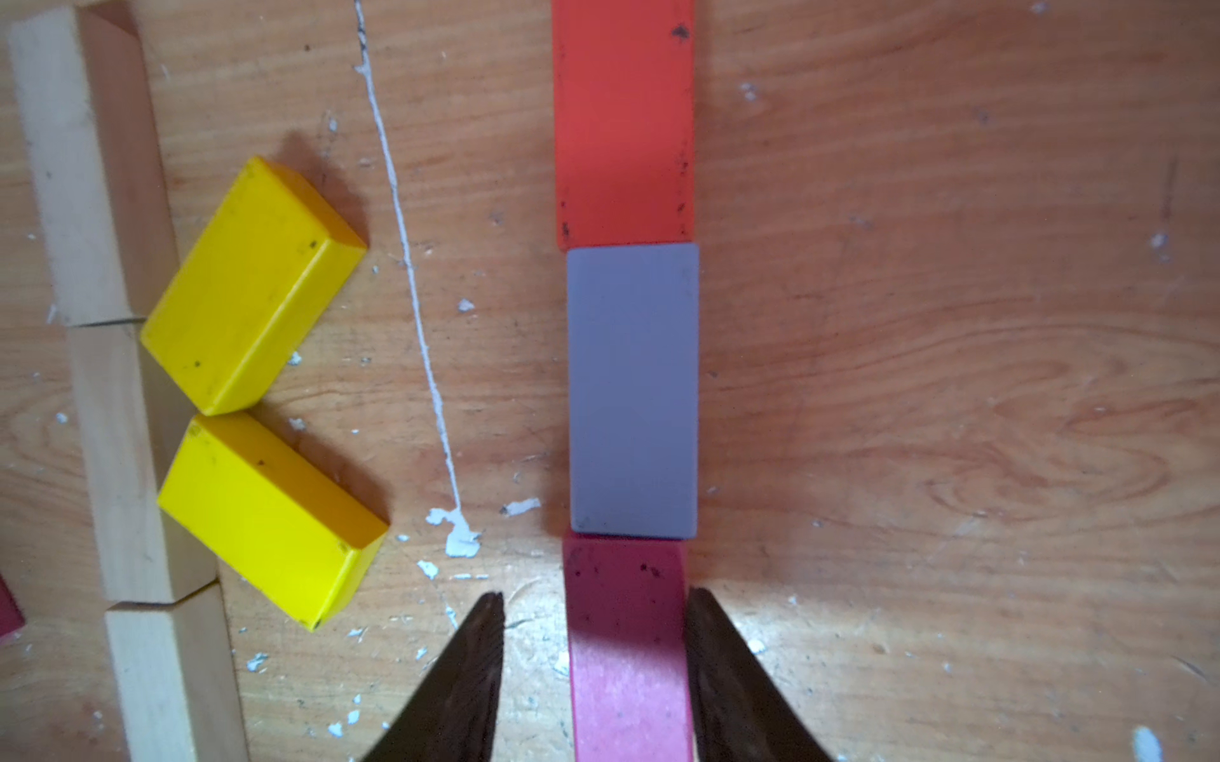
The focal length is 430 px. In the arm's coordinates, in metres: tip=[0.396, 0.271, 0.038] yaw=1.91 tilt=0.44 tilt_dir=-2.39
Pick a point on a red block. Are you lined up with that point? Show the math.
Red block: at (624, 43)
Where the gripper would land: (599, 615)
Offset right in the picture ≈ 0.004 m
Offset up in the picture ≈ 0.115 m
Picture right, in the arm's axes = (cos(yaw), sin(yaw)) = (cos(1.91), sin(1.91)) = (-0.333, 0.943)
Picture up, in the arm's axes = (-sin(yaw), cos(yaw)) = (-0.943, -0.333)
Move = offset right × picture right + offset up × picture up = 0.004 × (-0.333, 0.943) + 0.115 × (-0.943, -0.333) = (-0.110, -0.035) m
New position = tip + move = (0.396, 0.271) + (-0.110, -0.035) = (0.286, 0.236) m
Length of the move = √((-0.110)² + (-0.035)²) = 0.115 m
Lined up (within 0.02 m)? 0.115 ≥ 0.02, so no
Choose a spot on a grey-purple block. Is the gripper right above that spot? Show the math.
Grey-purple block: at (633, 287)
Where the gripper would land: (599, 615)
Offset right in the picture ≈ 0.006 m
Offset up in the picture ≈ 0.068 m
Picture right, in the arm's axes = (cos(yaw), sin(yaw)) = (cos(1.91), sin(1.91)) = (-0.333, 0.943)
Picture up, in the arm's axes = (-sin(yaw), cos(yaw)) = (-0.943, -0.333)
Move = offset right × picture right + offset up × picture up = 0.006 × (-0.333, 0.943) + 0.068 × (-0.943, -0.333) = (-0.066, -0.017) m
New position = tip + move = (0.396, 0.271) + (-0.066, -0.017) = (0.330, 0.254) m
Length of the move = √((-0.066)² + (-0.017)²) = 0.068 m
Lined up (within 0.02 m)? 0.068 ≥ 0.02, so no
